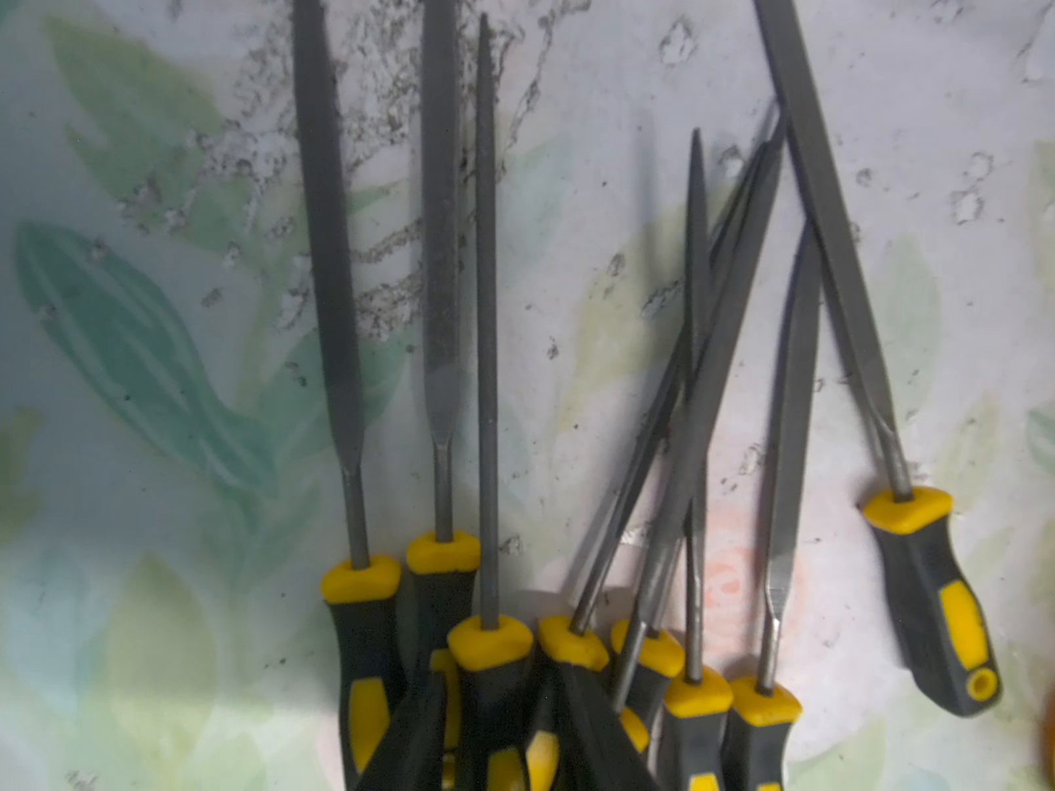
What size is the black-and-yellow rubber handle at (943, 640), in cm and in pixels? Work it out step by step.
Actual size ~ 5.6 cm
Opposite edges: (905, 502), (964, 716)
Size in the image = sqrt((964 - 905)**2 + (716 - 502)**2) = 222 px
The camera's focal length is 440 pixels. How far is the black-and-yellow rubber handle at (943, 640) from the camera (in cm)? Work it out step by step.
Distance = focal length * actual size / size in the image = 440 * 5.6 / 222 = 11.1 cm
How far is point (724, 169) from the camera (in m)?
0.096
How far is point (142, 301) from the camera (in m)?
0.086
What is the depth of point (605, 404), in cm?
10.2
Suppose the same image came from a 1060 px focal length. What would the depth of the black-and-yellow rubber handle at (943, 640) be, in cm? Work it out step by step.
Distance = focal length * actual size / size in the image = 1060 * 5.6 / 222 = 26.7 cm
